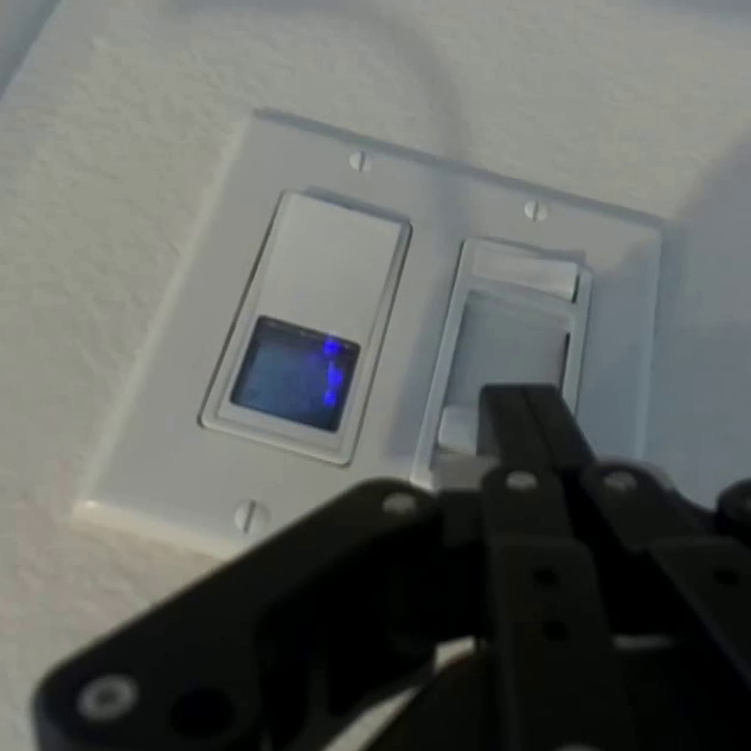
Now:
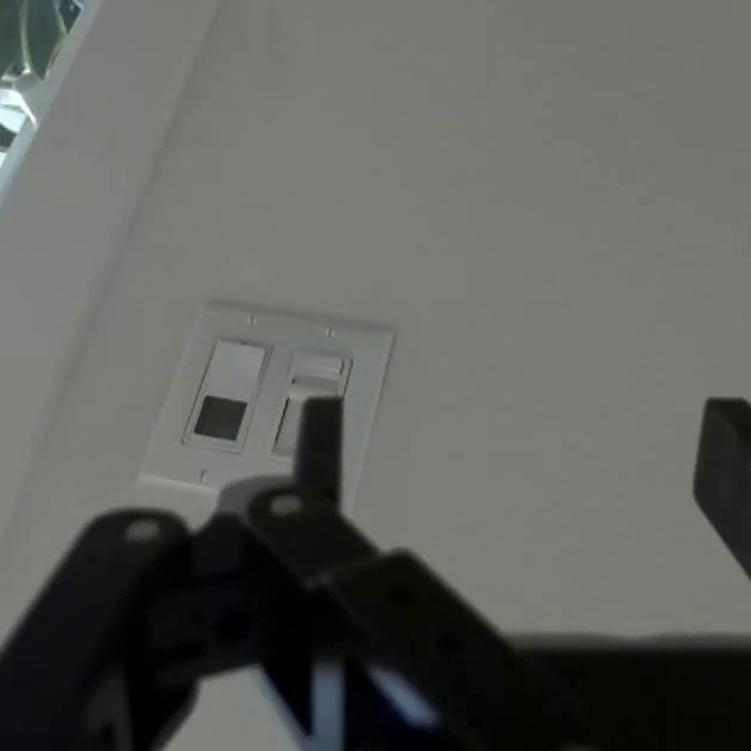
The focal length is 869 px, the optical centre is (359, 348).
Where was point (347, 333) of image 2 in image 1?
[571, 218]
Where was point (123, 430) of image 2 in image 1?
[42, 378]
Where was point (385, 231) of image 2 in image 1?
[614, 37]
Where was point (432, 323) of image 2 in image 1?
[734, 225]
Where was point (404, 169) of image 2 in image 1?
out of view
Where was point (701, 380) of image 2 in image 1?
out of view
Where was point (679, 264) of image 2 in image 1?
out of view
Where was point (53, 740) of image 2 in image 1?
on the gripper
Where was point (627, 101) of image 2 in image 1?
out of view
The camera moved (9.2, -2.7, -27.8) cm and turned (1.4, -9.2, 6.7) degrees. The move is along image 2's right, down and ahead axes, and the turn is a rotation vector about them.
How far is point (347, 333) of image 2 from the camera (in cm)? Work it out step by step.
In image 1: (571, 218)
Lens distortion: small
With the camera's turn undone = (571, 218) rotated by (-1.4, 9.2, -6.7) degrees = (708, 200)
Parallax in x = 708 − 347 = 361 px
Pixels from centre = 708 − 359 = 349 px
Depth = (focal length × move right − pixels from centre × move ahead) / parallax = (869 × 9.2 − 349 × (-27.8)) / 361 = (7994.8 − (-9702.2)) / 361 = 17697 / 361 = 49.0 cm
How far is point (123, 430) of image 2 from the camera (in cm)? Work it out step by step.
In image 1: (42, 378)
Lens distortion: small
With the camera's turn undone = (42, 378) rotated by (-1.4, 9.2, -6.7) degrees = (198, 425)
Parallax in x = 198 − 123 = 75 px
Pixels from centre = 198 − 359 = -161 px
Depth = (focal length × move right − pixels from centre × move ahead) / parallax = (869 × 9.2 − (-161) × (-27.8)) / 75 = (7994.8 − 4475.8) / 75 = 3519 / 75 = 46.9 cm
